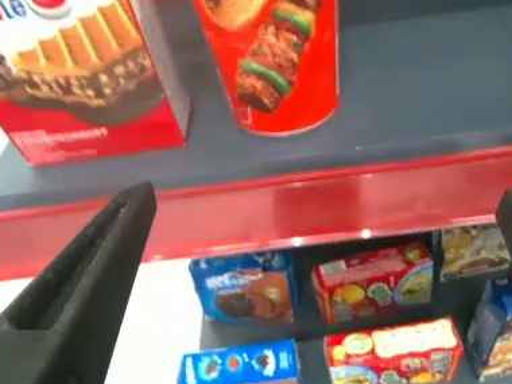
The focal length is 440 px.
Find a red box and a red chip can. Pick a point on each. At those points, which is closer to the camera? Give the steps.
Red box: at (391, 357), depth ≈ 45.1 cm
Red chip can: at (268, 18), depth ≈ 18.4 cm
Compare the depths: 18.4 < 45.1
Closer: red chip can
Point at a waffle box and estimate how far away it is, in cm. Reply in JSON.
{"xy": [239, 381], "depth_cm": 44.9}
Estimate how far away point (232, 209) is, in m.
0.22
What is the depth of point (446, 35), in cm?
28.0
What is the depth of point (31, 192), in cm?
22.5
